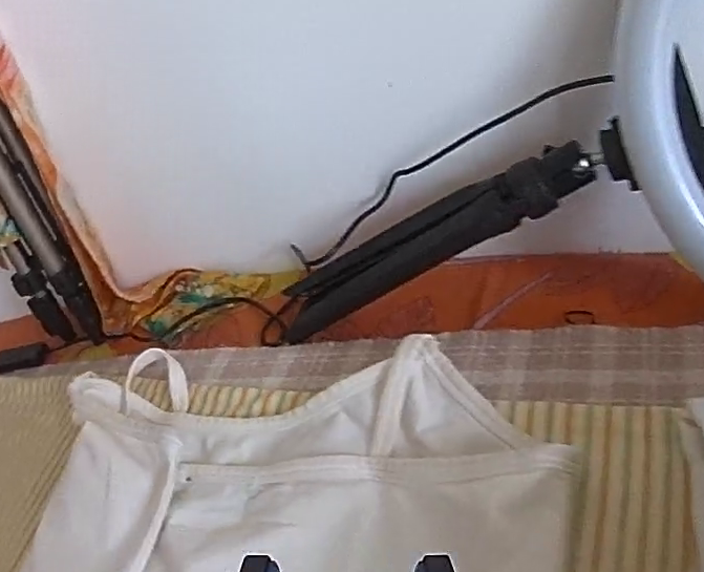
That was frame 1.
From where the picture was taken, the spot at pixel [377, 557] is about 257 millimetres away.
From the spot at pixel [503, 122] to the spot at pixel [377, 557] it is 242 millimetres.
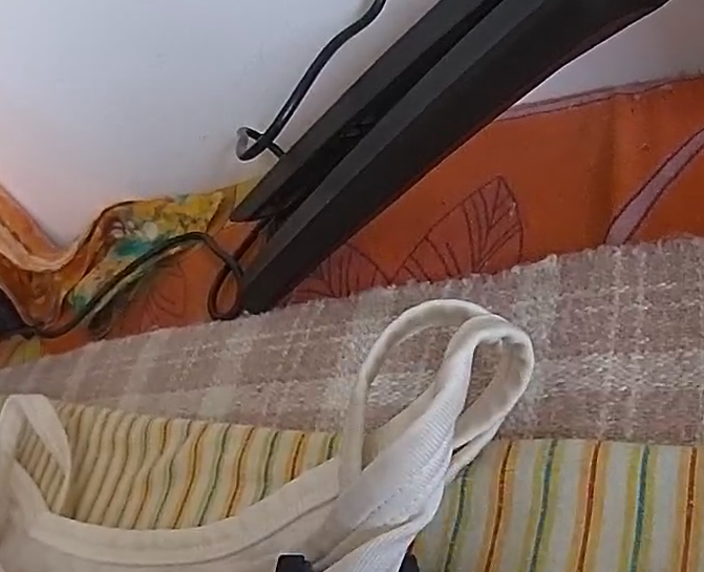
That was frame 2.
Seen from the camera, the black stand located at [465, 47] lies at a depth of 144 millimetres.
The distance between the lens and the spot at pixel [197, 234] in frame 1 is 476 millimetres.
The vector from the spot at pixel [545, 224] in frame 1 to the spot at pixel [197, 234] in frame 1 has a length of 250 millimetres.
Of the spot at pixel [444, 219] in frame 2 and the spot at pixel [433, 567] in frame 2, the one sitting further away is the spot at pixel [444, 219] in frame 2.
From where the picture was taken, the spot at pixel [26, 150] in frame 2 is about 294 millimetres away.
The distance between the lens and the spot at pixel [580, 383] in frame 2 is 130 millimetres.
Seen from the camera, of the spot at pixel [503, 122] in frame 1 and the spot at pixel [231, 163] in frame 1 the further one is the spot at pixel [231, 163] in frame 1.
